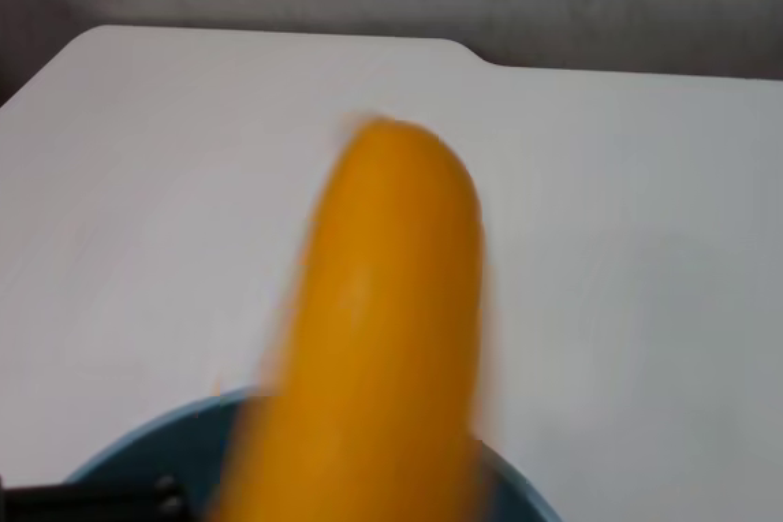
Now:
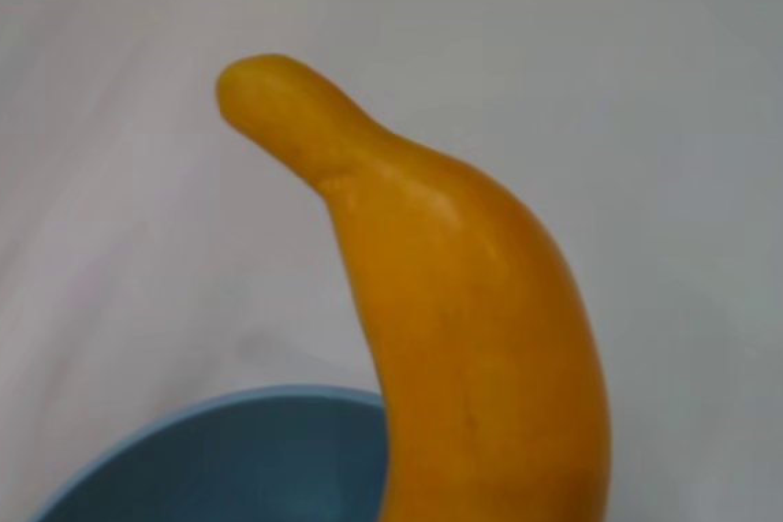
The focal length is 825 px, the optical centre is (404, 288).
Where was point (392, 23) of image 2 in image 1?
[585, 243]
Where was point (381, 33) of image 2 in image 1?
[574, 251]
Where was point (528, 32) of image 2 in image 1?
[722, 269]
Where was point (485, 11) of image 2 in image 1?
[679, 243]
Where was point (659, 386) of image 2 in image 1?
out of view
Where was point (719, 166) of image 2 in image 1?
out of view
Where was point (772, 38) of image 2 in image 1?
out of view
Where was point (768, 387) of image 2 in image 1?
out of view
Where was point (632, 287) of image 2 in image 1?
out of view
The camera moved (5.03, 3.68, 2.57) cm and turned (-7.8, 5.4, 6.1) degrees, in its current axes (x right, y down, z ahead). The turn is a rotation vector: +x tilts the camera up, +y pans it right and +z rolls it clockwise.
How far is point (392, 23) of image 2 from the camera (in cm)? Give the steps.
Match in image 1: (585, 243)
Lens distortion: small
Without the rotation = (585, 243) rotated by (7.8, -5.4, -6.1) degrees = (496, 115)
Disparity in x = 496 - 392 = 104 px
Pixels from centre = 496 - 404 = 92 px
Depth = (focal length * move right - pixels from centre * move ahead) / disparity = (825 * 5.03 - 92 * 2.57) / 104 = (4149.75 - 236.44) / 104 = 3913.31 / 104 = 37.6 cm
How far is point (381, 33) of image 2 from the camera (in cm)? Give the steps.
Match in image 1: (574, 251)
Lens distortion: small
Without the rotation = (574, 251) rotated by (7.8, -5.4, -6.1) degrees = (486, 125)
Disparity in x = 486 - 381 = 105 px
Pixels from centre = 486 - 404 = 82 px
Depth = (focal length * move right - pixels from centre * move ahead) / disparity = (825 * 5.03 - 82 * 2.57) / 105 = (4149.75 - 210.74) / 105 = 3939.01 / 105 = 37.5 cm
